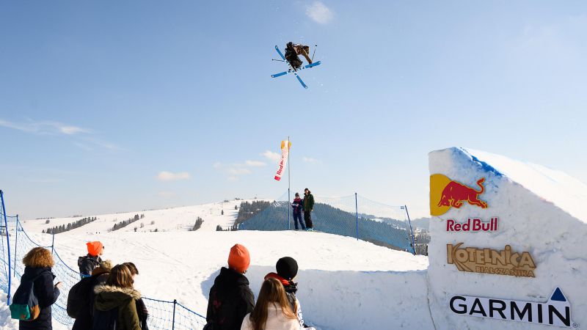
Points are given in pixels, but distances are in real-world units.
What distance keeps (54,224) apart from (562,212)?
2288 inches

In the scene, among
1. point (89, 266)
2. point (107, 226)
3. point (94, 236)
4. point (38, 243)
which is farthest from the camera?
point (107, 226)

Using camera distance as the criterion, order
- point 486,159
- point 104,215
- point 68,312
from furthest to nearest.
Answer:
1. point 104,215
2. point 486,159
3. point 68,312

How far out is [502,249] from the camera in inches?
225

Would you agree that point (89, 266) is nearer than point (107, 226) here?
Yes

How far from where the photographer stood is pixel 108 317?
2984mm

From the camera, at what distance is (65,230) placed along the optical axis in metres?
42.2

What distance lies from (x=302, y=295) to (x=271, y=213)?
11.4 meters

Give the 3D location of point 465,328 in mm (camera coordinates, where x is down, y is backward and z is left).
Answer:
(2903, -5930, -3046)

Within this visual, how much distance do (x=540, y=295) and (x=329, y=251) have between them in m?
7.26

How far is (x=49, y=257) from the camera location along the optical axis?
12.7 ft

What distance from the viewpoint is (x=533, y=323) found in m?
5.35

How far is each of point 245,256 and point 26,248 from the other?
11.0 meters

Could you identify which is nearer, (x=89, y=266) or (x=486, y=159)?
(x=89, y=266)

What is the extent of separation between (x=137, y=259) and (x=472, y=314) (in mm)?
9645

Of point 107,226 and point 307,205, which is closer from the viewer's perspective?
point 307,205

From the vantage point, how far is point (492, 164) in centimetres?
623

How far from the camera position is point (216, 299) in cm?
289

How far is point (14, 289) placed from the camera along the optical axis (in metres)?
6.53

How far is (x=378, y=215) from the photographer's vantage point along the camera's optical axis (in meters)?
14.0

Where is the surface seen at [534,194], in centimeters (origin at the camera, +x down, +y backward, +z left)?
(49, -557, -401)

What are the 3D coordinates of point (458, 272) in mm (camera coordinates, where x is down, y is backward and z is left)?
(1980, -6168, -3034)

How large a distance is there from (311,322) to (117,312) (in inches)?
229
